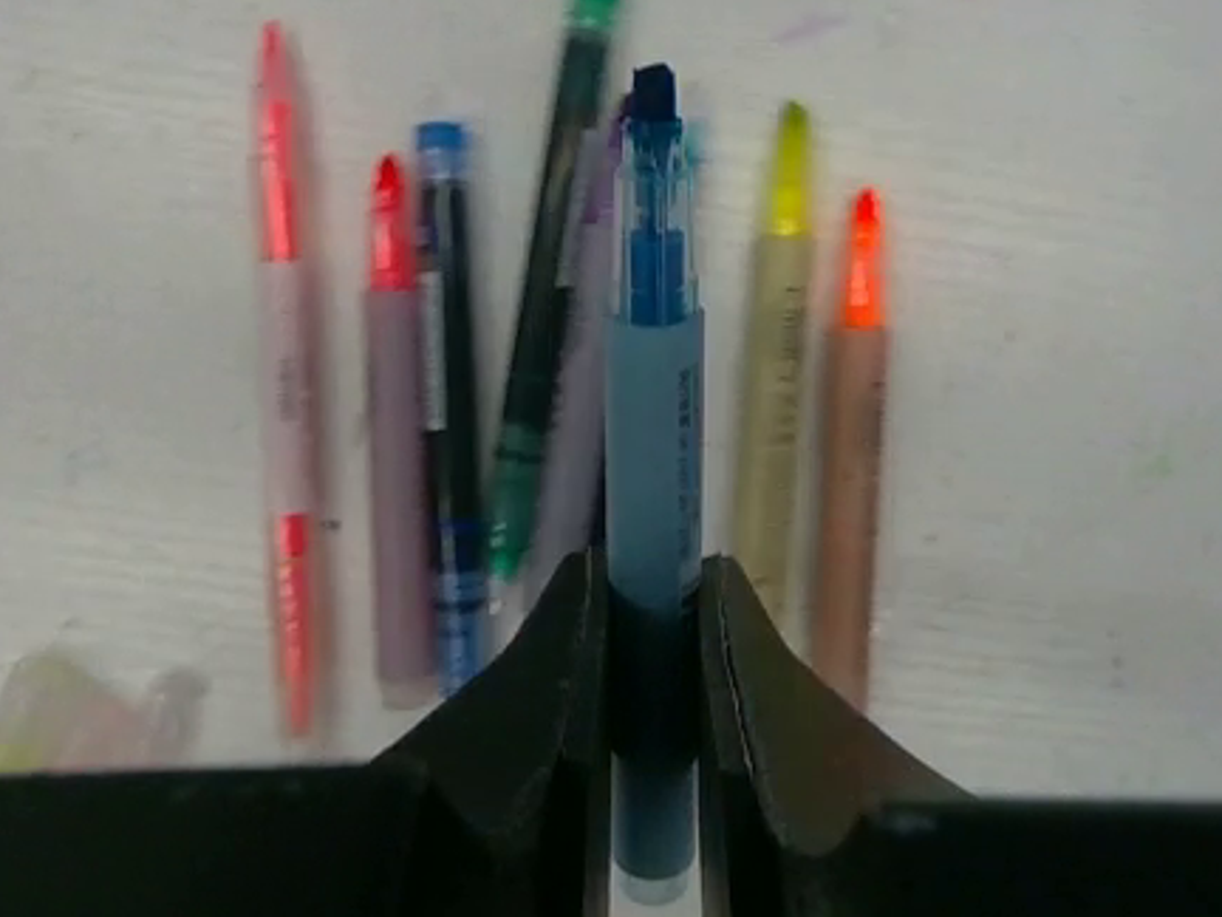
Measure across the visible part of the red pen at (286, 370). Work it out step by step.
Real size ≈ 13.9 cm
Edge pixels: (276, 23), (297, 736)
Size in pixels = √((297 − 276)² + (736 − 23)²) = 713 px
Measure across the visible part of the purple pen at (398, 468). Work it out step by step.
Real size ≈ 10.5 cm
Edge pixels: (388, 157), (407, 705)
Size in pixels = √((407 − 388)² + (705 − 157)²) = 548 px
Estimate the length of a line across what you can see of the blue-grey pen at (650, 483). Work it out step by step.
Real size ≈ 1.0 cm
Edge pixels: (605, 483), (698, 484)
Size in pixels = √((698 − 605)² + (484 − 483)²) = 93 px
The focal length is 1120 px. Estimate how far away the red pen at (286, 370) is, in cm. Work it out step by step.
Depth = focal length × real size / size in pixels = 1120 × 13.9 / 713 = 21.8 cm
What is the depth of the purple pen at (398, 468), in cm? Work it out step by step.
Depth = focal length × real size / size in pixels = 1120 × 10.5 / 548 = 21.5 cm
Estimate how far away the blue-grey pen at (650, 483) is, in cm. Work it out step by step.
Depth = focal length × real size / size in pixels = 1120 × 1.0 / 93 = 12.0 cm
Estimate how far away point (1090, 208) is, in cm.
21.3
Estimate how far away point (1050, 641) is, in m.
0.218
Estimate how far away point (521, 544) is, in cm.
21.2
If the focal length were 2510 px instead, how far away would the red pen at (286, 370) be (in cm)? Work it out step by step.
Depth = focal length × real size / size in pixels = 2510 × 13.9 / 713 = 48.9 cm
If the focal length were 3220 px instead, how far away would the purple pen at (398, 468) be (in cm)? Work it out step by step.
Depth = focal length × real size / size in pixels = 3220 × 10.5 / 548 = 61.7 cm
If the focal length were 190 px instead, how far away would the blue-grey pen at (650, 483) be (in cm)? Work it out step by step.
Depth = focal length × real size / size in pixels = 190 × 1.0 / 93 = 2.0 cm
